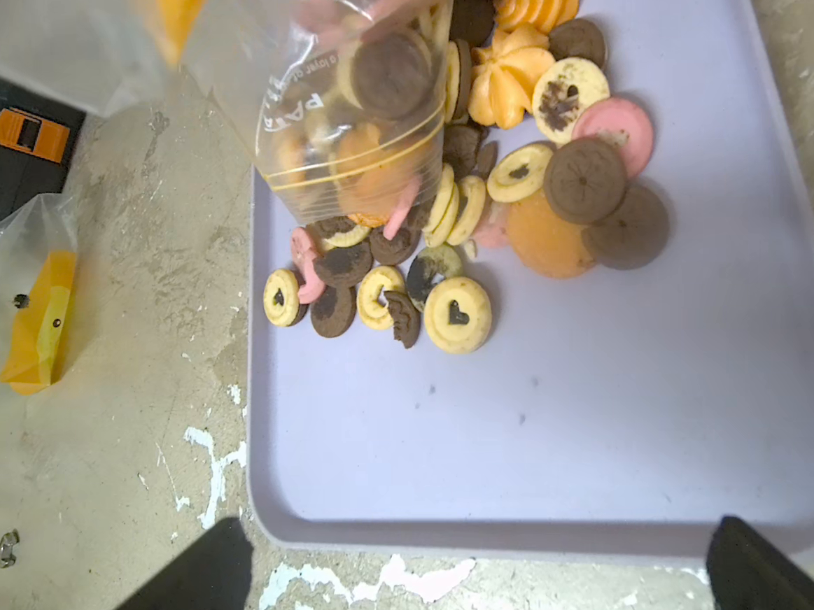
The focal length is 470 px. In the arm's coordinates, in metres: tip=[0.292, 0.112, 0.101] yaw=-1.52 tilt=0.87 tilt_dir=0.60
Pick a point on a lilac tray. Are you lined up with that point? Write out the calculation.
Lilac tray: pixel (654, 402)
Going straight down, the gripper lands at: (608, 486)
Offset right in the picture ≈ 0.017 m
Offset up in the picture ≈ 0.026 m
Picture right, in the arm's axes = (cos(yaw), sin(yaw)) = (cos(-1.52), sin(-1.52)) = (0.051, -0.999)
Picture up, in the arm's axes = (-sin(yaw), cos(yaw)) = (0.999, 0.051)
Move = offset right × picture right + offset up × picture up = 0.017 × (0.051, -0.999) + 0.026 × (0.999, 0.051) = (0.027, -0.016) m
Goal = tip + move = (0.292, 0.112) + (0.027, -0.016) = (0.319, 0.096) m
Length of the move = √(0.027² + (-0.016)²) = 0.031 m
Lined up (within 0.02 m)? 0.031 ≥ 0.02, so no
